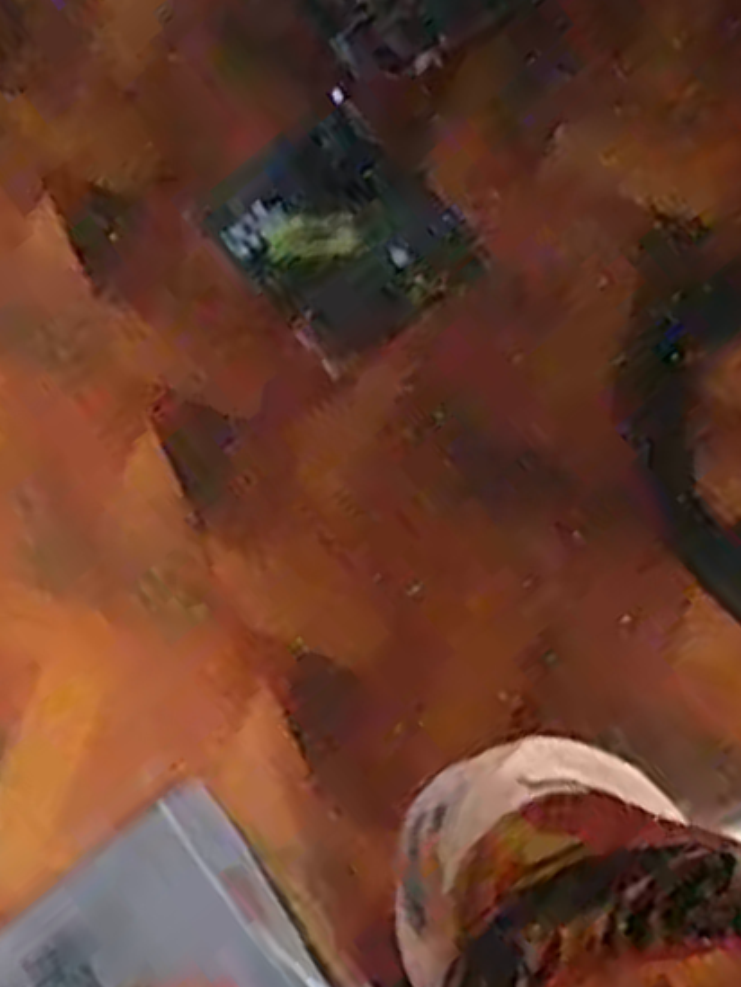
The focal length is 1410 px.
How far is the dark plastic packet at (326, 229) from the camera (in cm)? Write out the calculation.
Opposite edges: (251, 161), (409, 325)
Real size ≈ 25.0 cm
Size in the image = √((409 − 251)² + (325 − 161)²) = 228 px
Depth = focal length × real size ÷ size in the image = 1410 × 25.0 ÷ 228 = 154.6 cm
